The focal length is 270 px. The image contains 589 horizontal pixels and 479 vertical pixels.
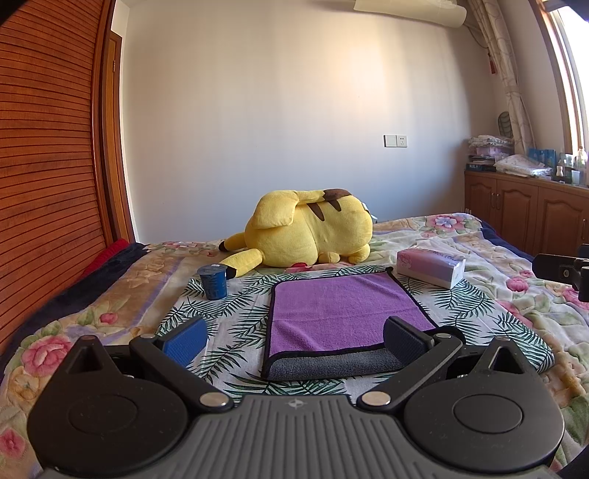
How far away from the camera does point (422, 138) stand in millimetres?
1636

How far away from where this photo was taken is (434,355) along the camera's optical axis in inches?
3.06

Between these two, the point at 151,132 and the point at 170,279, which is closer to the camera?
the point at 170,279

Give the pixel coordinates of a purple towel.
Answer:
(342, 310)

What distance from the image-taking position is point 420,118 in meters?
1.593

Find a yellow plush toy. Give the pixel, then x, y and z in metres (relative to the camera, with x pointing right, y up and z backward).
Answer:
(309, 234), at (0.036, 0.059, -0.772)

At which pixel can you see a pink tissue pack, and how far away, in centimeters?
(431, 266), 55.6 centimeters

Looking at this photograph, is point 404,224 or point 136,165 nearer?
point 404,224

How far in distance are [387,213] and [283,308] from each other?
1.498 meters

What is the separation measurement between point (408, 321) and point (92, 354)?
455 millimetres

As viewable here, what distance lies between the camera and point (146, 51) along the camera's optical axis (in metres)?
1.345

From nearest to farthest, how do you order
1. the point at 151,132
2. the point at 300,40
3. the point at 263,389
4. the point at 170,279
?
the point at 263,389 → the point at 170,279 → the point at 300,40 → the point at 151,132

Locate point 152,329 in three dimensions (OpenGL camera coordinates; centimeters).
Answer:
(-29.0, -14.9, -48.1)

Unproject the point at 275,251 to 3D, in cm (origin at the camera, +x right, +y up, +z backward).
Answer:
(-5.9, 1.1, -74.6)

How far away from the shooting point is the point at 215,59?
1.426m

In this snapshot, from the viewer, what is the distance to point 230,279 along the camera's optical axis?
0.681 m

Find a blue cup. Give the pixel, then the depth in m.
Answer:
(212, 282), 0.558 m

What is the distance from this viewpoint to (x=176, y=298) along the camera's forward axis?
0.611 metres

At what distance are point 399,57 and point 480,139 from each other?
2.619ft

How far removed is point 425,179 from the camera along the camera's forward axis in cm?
172.9

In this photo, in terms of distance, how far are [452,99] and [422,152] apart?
528 mm
